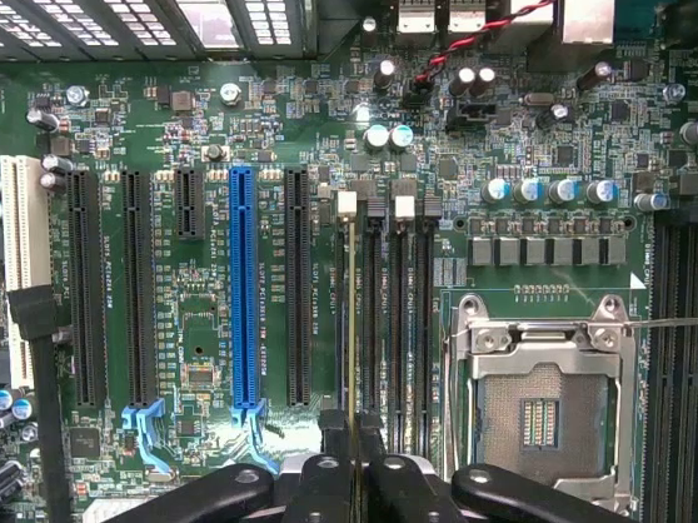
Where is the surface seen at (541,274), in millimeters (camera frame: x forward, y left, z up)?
(197, -76, -5)

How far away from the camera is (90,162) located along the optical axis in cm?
18.7

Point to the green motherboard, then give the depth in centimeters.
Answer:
[192,290], 19.1 centimeters

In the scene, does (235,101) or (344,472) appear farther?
(235,101)

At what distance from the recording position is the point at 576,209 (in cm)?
19.6

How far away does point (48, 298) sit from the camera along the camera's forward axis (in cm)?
17.2

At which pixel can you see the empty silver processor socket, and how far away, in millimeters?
(543,403), 197 millimeters

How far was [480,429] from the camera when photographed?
0.196 m

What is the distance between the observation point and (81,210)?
179 mm

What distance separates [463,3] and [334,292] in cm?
11.4

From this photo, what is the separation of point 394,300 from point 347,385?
39 mm

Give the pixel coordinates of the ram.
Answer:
(350, 340)

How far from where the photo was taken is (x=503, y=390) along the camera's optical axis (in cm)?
19.6

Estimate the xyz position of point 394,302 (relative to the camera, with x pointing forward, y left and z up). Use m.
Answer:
(0.194, -0.018, -0.016)

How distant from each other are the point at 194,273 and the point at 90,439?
80 millimetres

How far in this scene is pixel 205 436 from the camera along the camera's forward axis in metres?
0.194

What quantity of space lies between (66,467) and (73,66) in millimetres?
159

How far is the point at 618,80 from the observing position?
195 millimetres
